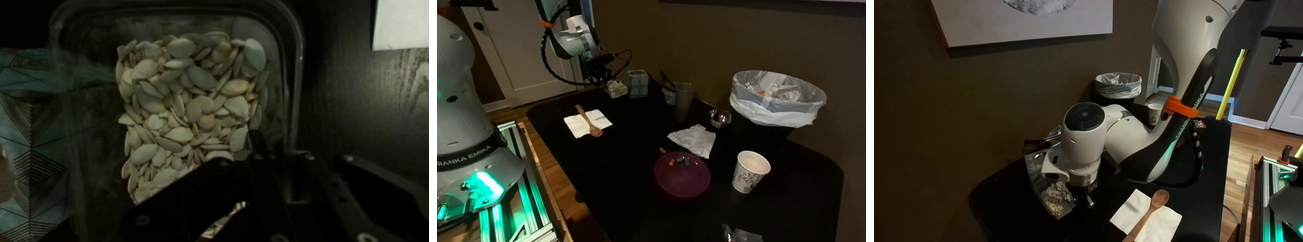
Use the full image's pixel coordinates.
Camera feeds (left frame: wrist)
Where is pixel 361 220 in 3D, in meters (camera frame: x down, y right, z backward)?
(0.031, 0.045, -0.076)

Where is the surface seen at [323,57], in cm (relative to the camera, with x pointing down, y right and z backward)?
(-5.4, 9.1, -20.7)

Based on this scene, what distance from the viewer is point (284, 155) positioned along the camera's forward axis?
0.447ft

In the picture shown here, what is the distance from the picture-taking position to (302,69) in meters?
0.212

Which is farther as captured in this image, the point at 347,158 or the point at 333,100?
the point at 333,100

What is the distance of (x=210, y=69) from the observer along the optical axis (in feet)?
0.589

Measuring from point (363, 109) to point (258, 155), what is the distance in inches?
5.25

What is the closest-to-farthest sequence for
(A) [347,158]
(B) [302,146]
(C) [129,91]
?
(A) [347,158] → (C) [129,91] → (B) [302,146]

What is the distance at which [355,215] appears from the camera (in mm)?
79

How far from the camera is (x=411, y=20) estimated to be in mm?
185

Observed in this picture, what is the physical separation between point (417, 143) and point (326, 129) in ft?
0.234

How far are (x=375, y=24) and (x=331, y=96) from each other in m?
0.063

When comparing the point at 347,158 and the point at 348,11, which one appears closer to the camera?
the point at 347,158

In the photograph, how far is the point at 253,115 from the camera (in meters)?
0.184

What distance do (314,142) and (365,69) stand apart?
7.3 centimetres

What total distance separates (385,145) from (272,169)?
0.505 ft

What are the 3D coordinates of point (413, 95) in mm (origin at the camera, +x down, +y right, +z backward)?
(-21, 159, -198)

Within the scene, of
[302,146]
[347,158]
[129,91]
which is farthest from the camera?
[302,146]

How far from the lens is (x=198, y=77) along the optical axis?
0.587ft

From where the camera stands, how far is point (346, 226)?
74mm

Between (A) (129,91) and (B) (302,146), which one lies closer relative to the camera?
(A) (129,91)

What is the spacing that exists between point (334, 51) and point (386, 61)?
0.130ft

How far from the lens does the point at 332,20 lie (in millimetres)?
199
